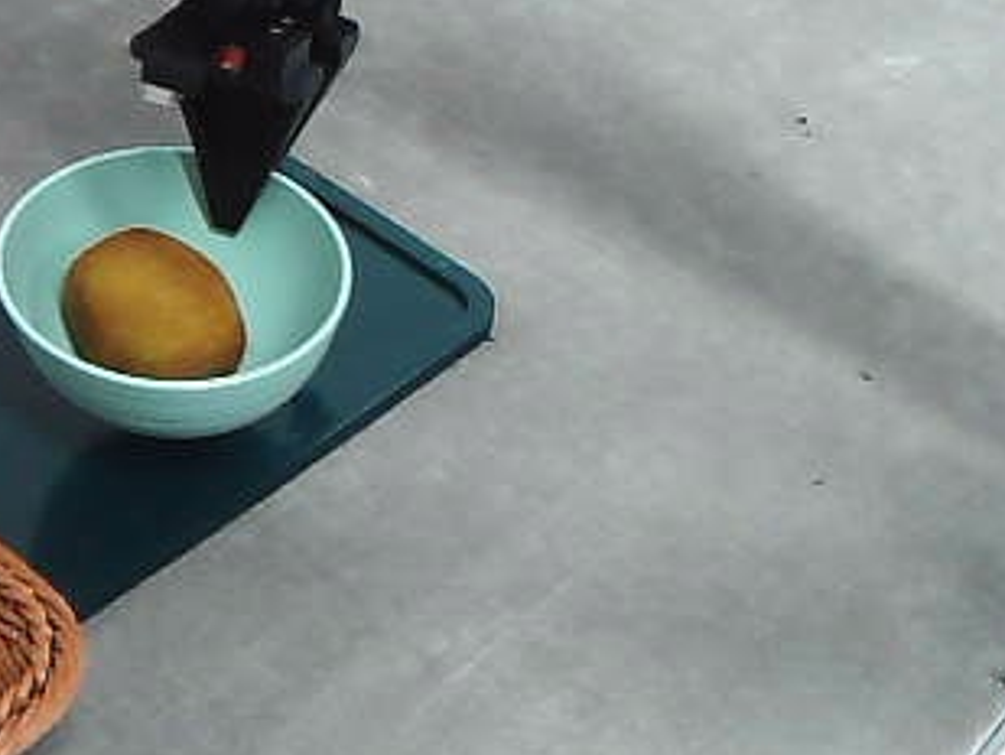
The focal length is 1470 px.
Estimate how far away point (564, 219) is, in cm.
69.3
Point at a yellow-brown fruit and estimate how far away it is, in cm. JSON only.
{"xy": [154, 301], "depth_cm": 53.8}
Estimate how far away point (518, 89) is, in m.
0.764
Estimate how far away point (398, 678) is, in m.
0.502
